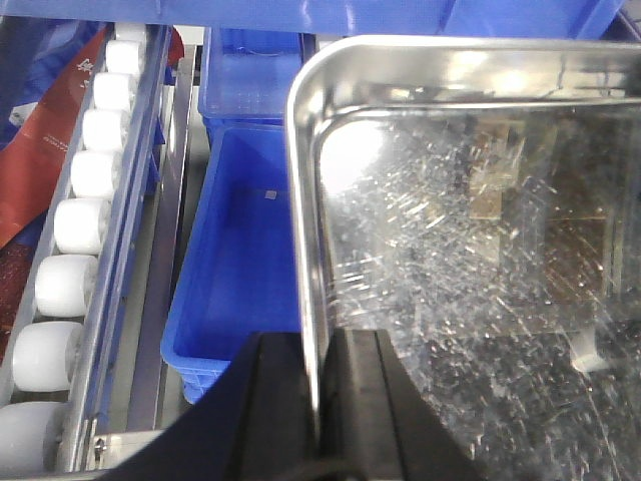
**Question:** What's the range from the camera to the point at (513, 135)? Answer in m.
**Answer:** 0.185 m

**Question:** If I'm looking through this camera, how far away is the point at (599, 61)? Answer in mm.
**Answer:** 198 mm

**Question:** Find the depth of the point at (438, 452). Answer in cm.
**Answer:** 7.2 cm

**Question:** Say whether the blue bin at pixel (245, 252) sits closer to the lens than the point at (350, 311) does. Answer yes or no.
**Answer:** no

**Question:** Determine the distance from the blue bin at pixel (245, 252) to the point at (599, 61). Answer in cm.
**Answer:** 68.7 cm

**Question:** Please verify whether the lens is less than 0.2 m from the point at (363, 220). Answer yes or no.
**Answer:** yes

